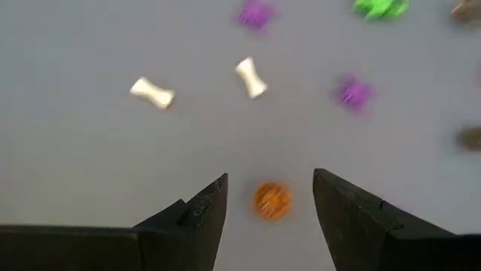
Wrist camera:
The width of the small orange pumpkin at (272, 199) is 2.4 centimetres.
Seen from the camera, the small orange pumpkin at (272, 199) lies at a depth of 15.0 centimetres.
